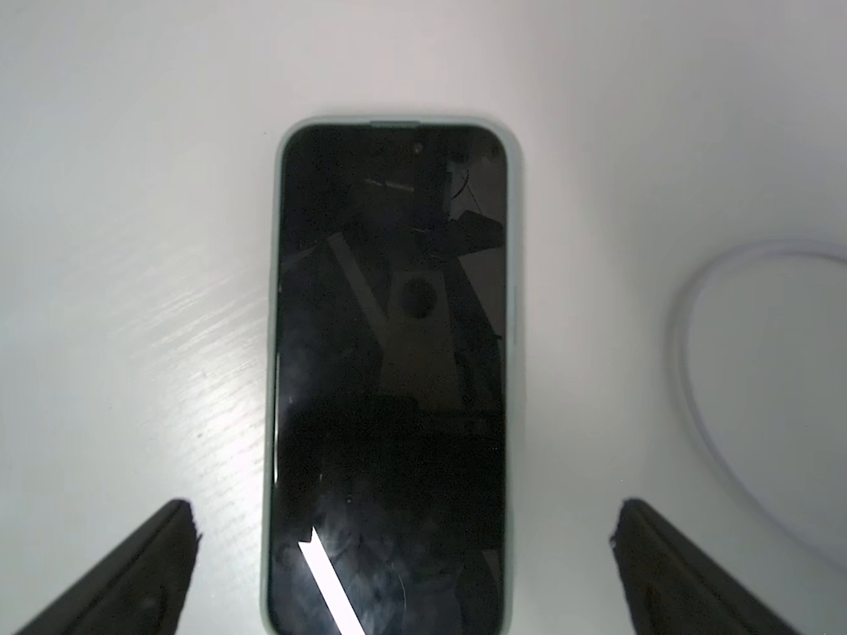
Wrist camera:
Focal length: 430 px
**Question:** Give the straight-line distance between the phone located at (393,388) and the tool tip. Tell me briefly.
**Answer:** The phone located at (393,388) is located 0.039 meters from the end effector's fingertips.

